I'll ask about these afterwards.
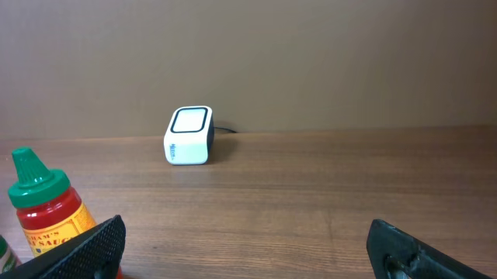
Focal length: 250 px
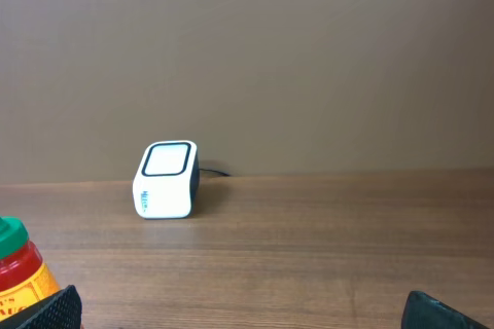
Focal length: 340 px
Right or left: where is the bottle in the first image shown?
left

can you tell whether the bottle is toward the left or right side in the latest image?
left

